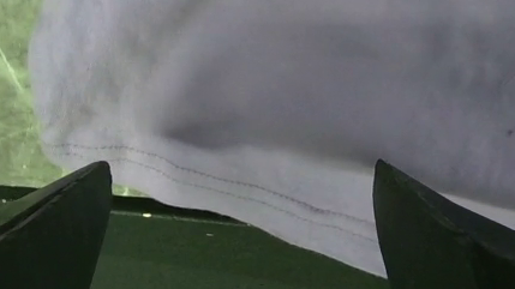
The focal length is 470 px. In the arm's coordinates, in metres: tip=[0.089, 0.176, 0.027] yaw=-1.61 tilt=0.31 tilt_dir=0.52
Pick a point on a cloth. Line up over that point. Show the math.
Cloth: at (280, 11)
Spot straight below the gripper: (251, 138)
Error right in the picture ~ 0.009 m
Error up in the picture ~ 0.047 m
Picture right, in the arm's axes = (cos(yaw), sin(yaw)) = (cos(-1.61), sin(-1.61)) = (-0.039, -0.999)
Picture up, in the arm's axes = (-sin(yaw), cos(yaw)) = (0.999, -0.039)
Move = error right * picture right + error up * picture up = 0.009 * (-0.039, -0.999) + 0.047 * (0.999, -0.039) = (0.047, -0.011) m
Goal = tip + move = (0.089, 0.176) + (0.047, -0.011) = (0.136, 0.165) m
Distance to move = sqrt(0.047**2 + (-0.011)**2) = 0.048 m
Already lined up (within 0.02 m)? 0.048 >= 0.02, so no
